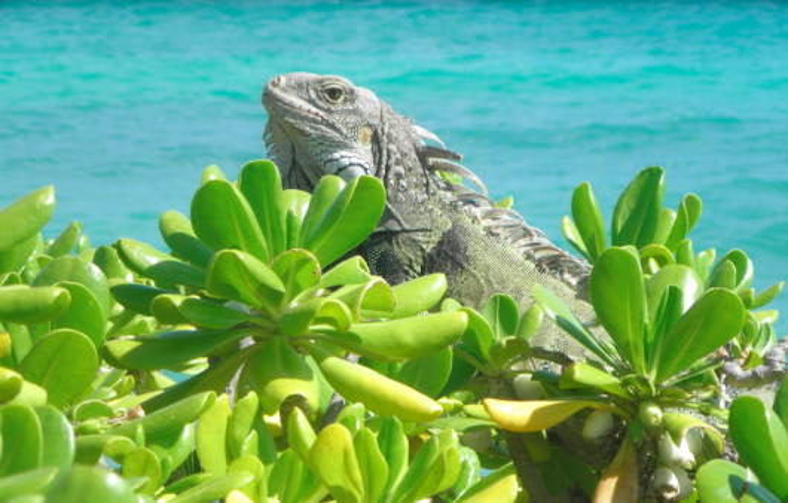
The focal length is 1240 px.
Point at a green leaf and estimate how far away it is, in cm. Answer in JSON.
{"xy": [400, 337], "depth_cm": 79.4}
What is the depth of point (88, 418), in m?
0.776
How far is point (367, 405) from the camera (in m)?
0.786
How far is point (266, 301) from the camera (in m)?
0.811
